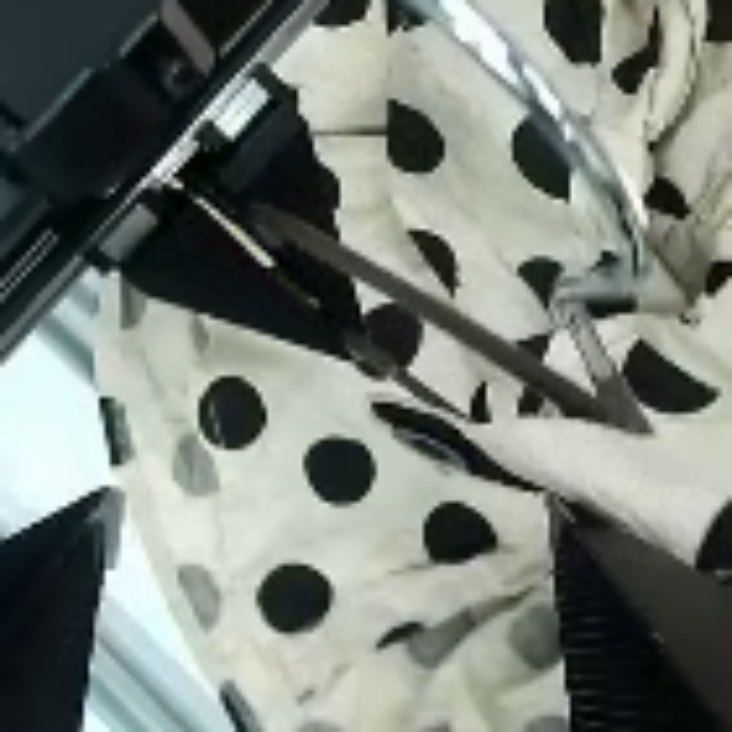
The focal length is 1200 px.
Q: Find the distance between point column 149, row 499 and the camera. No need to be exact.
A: ~47 centimeters
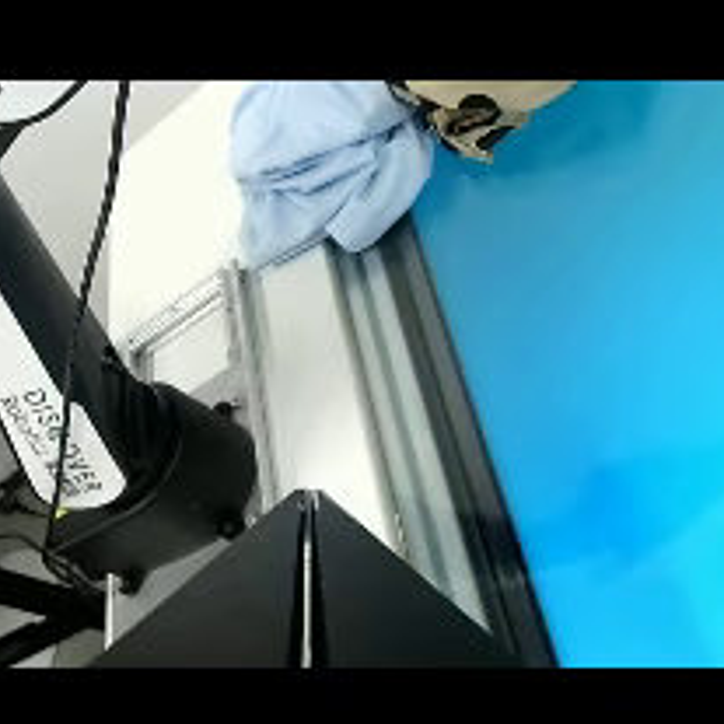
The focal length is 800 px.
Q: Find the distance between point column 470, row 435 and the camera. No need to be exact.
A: ~49 centimeters
